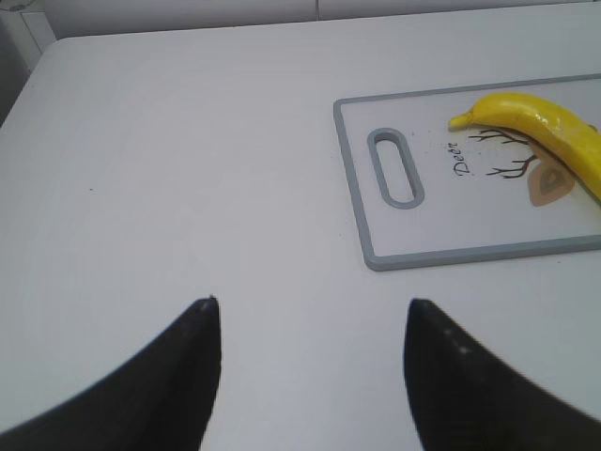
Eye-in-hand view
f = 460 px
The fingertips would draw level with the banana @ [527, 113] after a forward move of 15 in.
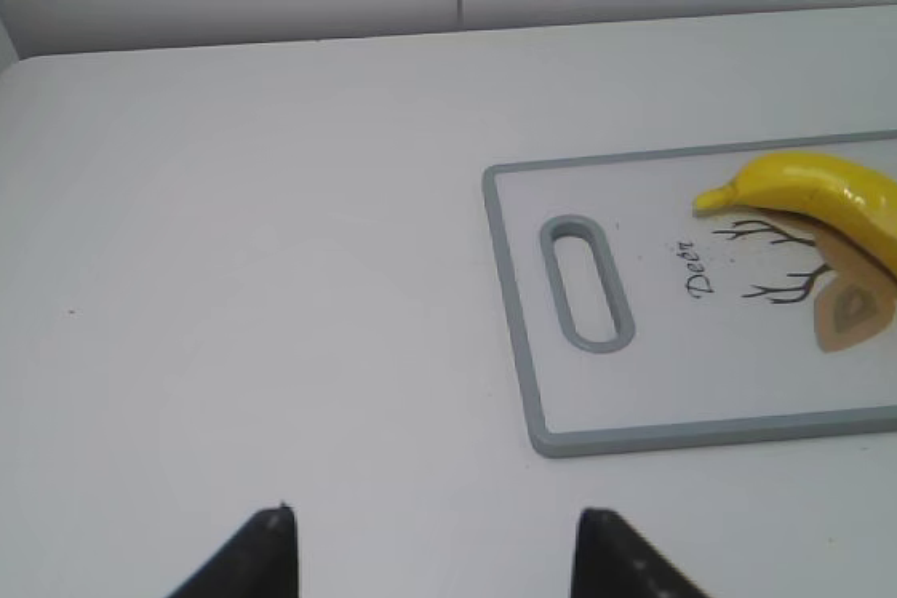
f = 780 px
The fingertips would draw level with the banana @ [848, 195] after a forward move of 14 in.
